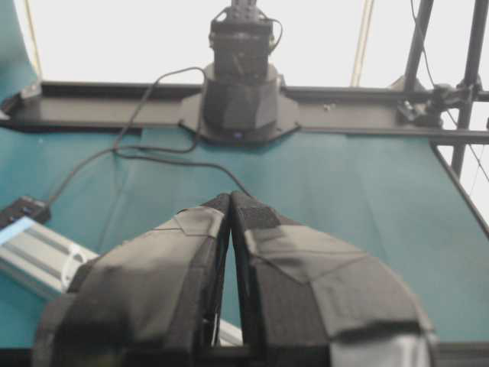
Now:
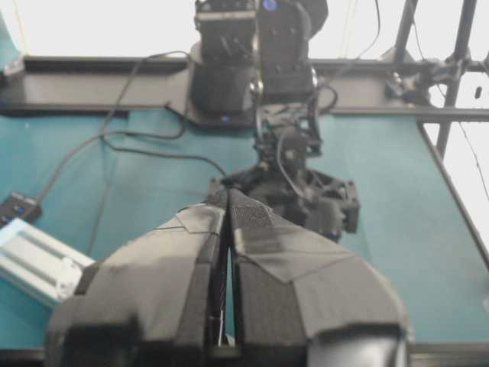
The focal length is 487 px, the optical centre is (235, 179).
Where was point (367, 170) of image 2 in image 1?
[381, 184]
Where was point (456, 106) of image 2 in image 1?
[469, 129]
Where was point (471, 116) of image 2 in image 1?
[484, 139]
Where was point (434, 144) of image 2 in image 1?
[449, 164]
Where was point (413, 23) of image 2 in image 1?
[423, 51]
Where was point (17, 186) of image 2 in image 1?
[28, 192]
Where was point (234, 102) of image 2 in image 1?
[247, 119]
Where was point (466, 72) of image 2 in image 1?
[477, 101]
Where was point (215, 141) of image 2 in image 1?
[228, 155]
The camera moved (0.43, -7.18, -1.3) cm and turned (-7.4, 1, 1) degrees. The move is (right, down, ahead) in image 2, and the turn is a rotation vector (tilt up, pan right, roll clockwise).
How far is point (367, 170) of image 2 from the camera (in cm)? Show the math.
In image 1: (381, 184)
Lens distortion: small
Without the rotation = (381, 184) rotated by (7.4, -1, -1) degrees = (372, 118)
Parallax in y = 118 - 170 = -52 px
Pixels from centre = 118 - 179 = -61 px
Depth = (focal length * move down - pixels from centre * move ahead) / parallax = (487 * (-7.18) - (-61) * (-1.3)) / (-52) = (-3496.66 - 79.3) / (-52) = -3575.96 / (-52) = 68.8 cm
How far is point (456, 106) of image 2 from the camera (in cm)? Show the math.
In image 1: (469, 129)
Lens distortion: small
Without the rotation = (469, 129) rotated by (7.4, -1, -1) degrees = (462, 61)
Parallax in y = 61 - 106 = -45 px
Pixels from centre = 61 - 179 = -118 px
Depth = (focal length * move down - pixels from centre * move ahead) / parallax = (487 * (-7.18) - (-118) * (-1.3)) / (-45) = (-3496.66 - 153.4) / (-45) = -3650.06 / (-45) = 81.1 cm
